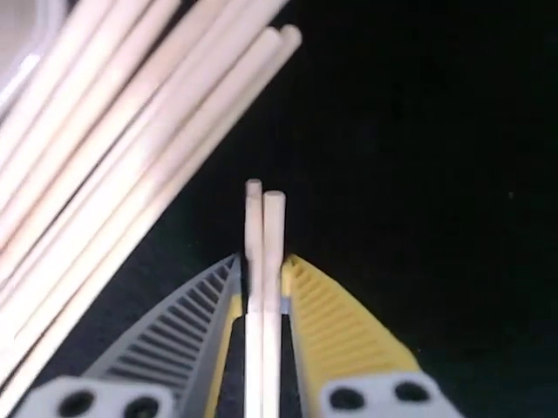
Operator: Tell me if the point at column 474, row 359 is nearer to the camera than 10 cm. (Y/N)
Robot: N
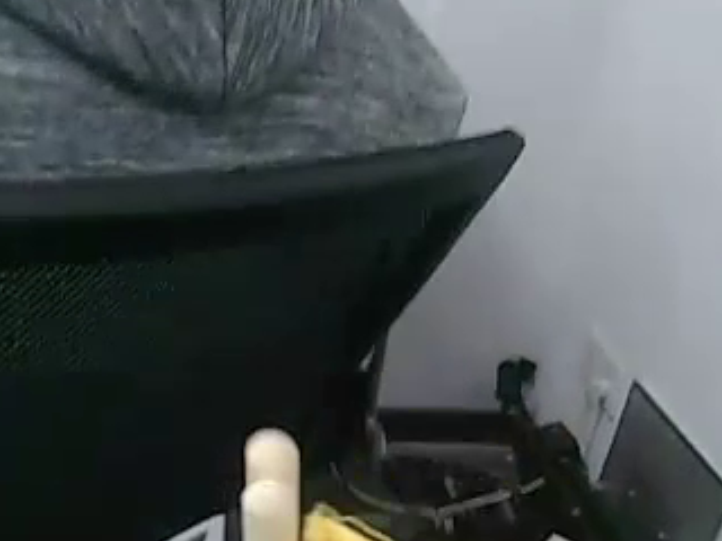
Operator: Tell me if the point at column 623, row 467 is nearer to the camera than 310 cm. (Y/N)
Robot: Y
